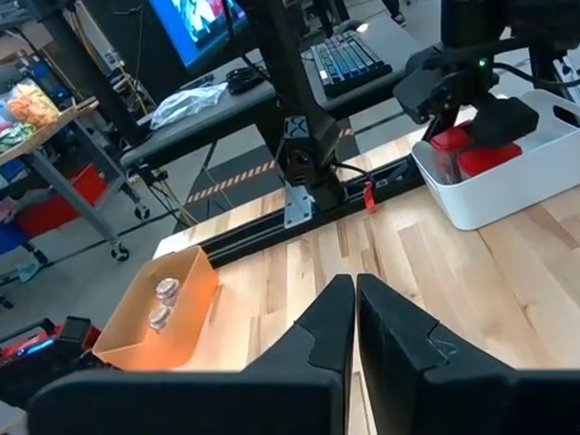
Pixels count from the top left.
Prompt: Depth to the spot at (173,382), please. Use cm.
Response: Roughly 3.5cm.

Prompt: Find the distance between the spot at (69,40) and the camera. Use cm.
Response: Roughly 93.8cm.

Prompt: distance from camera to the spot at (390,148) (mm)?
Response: Roughly 748mm.

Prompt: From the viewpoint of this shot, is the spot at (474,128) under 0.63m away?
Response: Yes.

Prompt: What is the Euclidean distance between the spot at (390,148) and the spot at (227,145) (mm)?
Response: Roughly 3500mm.

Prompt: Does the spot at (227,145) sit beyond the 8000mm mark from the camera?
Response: No.

